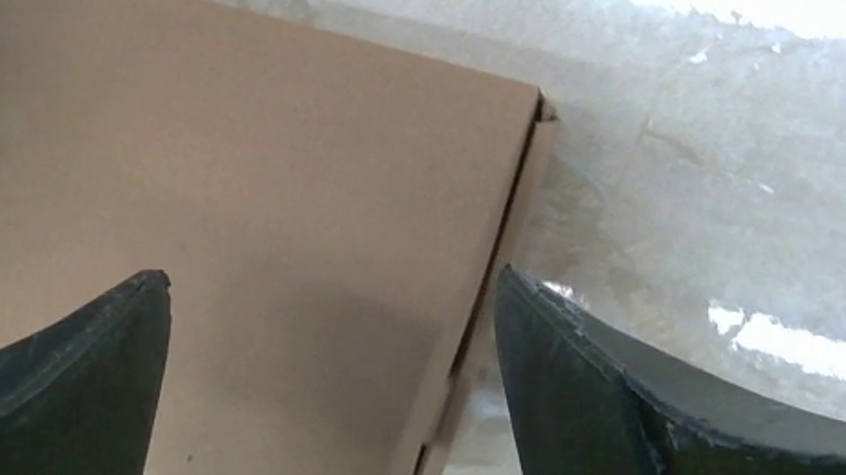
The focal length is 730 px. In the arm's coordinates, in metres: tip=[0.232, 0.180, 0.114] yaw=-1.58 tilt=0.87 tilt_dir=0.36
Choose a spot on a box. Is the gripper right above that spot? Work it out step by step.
Box: at (193, 167)
Spot straight below the gripper: (389, 254)
Error right in the picture ≈ -0.059 m
Error up in the picture ≈ 0.020 m
Picture right, in the arm's axes = (cos(yaw), sin(yaw)) = (cos(-1.58), sin(-1.58)) = (-0.009, -1.000)
Picture up, in the arm's axes = (-sin(yaw), cos(yaw)) = (1.000, -0.009)
Move = error right × picture right + error up × picture up = -0.059 × (-0.009, -1.000) + 0.020 × (1.000, -0.009) = (0.021, 0.059) m
New position = tip + move = (0.232, 0.180) + (0.021, 0.059) = (0.253, 0.239) m
Distance to move = √(0.021² + 0.059²) = 0.063 m
Lined up (within 0.02 m)? 0.063 ≥ 0.02, so no
